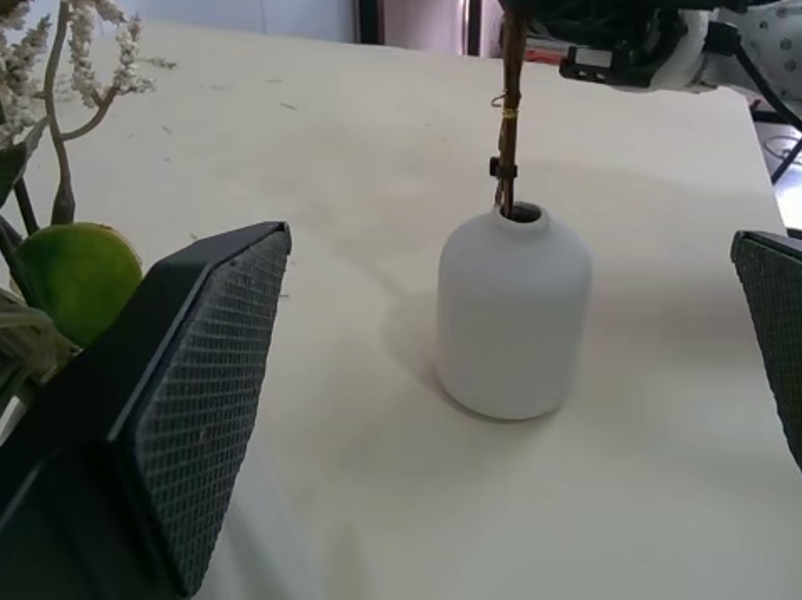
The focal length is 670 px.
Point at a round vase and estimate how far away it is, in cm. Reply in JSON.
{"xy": [514, 309], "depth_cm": 28.6}
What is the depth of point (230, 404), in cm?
7.7
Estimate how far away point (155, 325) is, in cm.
6.7
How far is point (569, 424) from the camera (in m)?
0.324
